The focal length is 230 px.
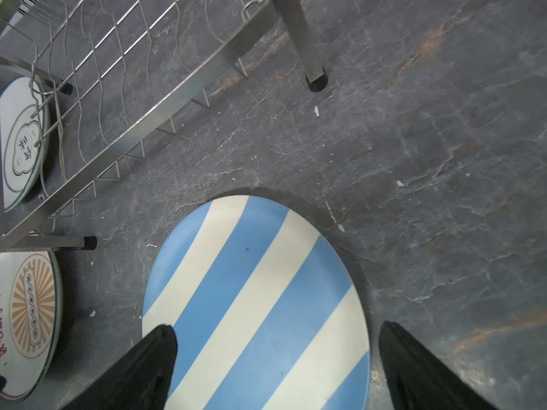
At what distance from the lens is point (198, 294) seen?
20.9cm

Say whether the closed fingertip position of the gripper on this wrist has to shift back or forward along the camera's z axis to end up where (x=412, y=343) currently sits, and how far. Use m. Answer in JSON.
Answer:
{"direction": "back", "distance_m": 0.018}

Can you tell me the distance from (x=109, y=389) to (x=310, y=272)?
12.7 centimetres

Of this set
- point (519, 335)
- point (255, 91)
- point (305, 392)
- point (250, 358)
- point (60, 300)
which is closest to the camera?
point (519, 335)

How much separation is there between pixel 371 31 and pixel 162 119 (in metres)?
0.164

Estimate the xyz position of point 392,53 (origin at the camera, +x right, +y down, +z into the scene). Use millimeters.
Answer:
(86, -103, 164)

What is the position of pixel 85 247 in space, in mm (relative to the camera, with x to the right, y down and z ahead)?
(-220, 47, 271)

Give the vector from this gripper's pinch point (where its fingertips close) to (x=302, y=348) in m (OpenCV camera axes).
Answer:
(0.021, 0.049, 0.073)

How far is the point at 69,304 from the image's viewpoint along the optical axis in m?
0.288

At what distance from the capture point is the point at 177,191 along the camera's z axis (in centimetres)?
23.6

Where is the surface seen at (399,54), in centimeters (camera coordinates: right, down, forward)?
(9.1, -10.1, 16.2)

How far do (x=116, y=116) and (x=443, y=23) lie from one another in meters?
0.343

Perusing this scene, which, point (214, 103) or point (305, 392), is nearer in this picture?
point (305, 392)

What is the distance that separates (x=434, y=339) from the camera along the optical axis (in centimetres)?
13.8

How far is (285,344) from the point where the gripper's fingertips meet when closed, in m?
0.093

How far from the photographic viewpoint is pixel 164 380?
0.085m

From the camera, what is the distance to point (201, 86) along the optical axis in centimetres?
13.6

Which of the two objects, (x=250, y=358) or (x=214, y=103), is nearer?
(x=250, y=358)

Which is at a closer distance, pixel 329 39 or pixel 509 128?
pixel 509 128

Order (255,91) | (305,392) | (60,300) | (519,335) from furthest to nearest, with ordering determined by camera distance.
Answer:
(60,300) → (255,91) → (305,392) → (519,335)

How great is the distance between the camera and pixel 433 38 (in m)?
0.154

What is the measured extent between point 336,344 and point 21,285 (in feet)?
1.434

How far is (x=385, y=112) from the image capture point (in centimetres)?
16.2

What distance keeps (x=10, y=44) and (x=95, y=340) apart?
570 mm

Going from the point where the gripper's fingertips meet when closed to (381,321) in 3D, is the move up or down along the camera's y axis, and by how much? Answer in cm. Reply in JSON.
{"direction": "down", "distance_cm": 2.3}

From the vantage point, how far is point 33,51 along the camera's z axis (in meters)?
0.406

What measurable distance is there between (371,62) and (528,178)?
0.119 metres
